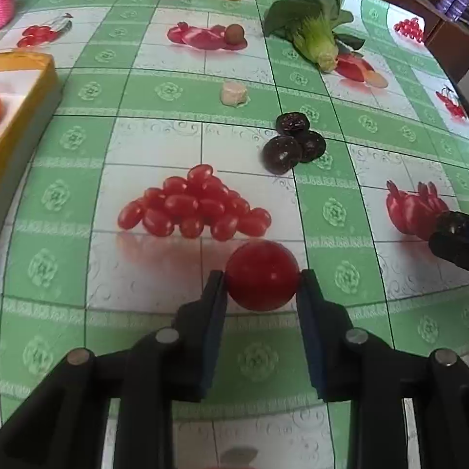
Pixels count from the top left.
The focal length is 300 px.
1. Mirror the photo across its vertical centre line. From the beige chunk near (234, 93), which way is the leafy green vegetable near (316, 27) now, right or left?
left
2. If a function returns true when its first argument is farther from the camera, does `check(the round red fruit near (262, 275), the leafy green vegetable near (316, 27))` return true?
no
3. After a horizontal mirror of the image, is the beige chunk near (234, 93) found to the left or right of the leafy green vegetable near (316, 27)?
right
